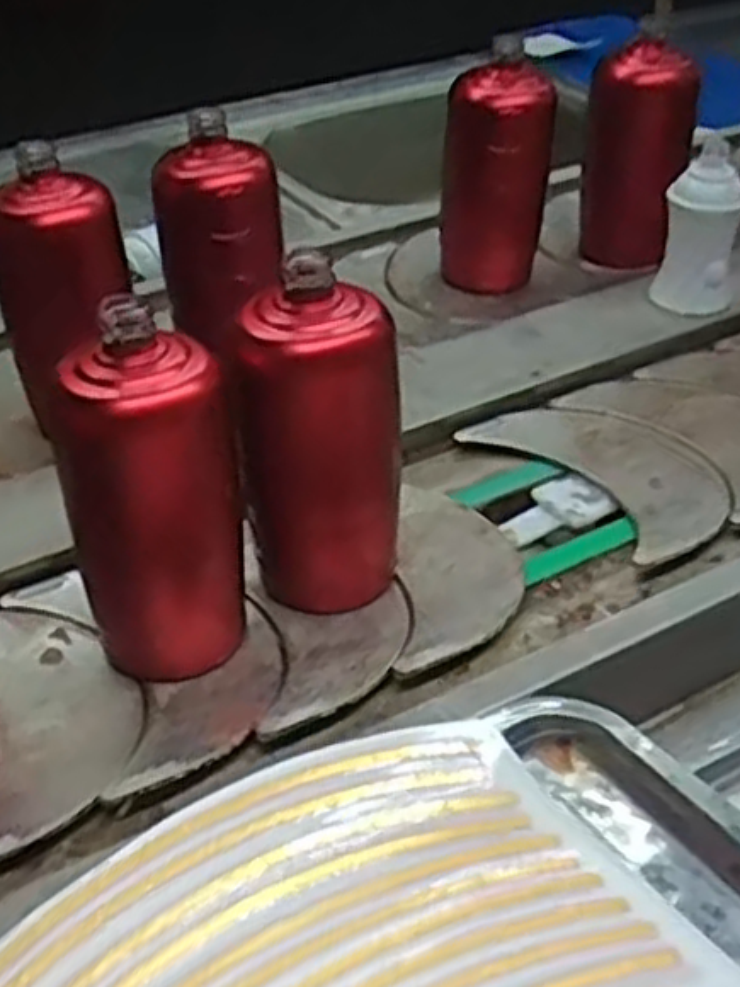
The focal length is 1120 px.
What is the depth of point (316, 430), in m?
0.541
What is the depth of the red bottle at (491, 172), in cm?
87.7
